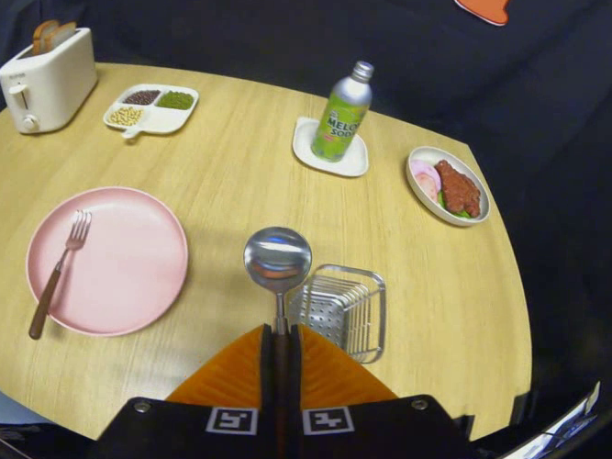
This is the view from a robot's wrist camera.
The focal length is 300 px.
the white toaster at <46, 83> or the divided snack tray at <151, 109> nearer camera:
white toaster
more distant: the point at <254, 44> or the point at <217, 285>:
point at <254, 44>
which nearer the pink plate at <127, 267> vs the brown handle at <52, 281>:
brown handle
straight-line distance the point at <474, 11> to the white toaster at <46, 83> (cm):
85
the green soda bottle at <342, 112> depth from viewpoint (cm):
39
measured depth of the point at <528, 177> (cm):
77
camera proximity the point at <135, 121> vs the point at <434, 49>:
point at <135, 121>
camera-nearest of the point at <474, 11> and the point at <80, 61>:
point at <80, 61>
